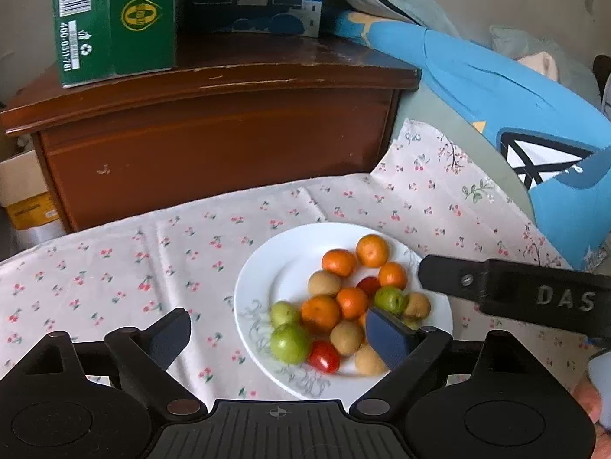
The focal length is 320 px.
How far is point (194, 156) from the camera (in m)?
0.348
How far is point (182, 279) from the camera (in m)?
0.303
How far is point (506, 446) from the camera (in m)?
0.038
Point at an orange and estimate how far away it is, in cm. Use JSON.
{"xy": [373, 250], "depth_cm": 31.0}
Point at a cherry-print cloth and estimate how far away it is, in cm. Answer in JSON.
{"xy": [94, 282], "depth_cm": 29.0}
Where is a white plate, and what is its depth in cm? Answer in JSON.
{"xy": [277, 272], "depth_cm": 31.2}
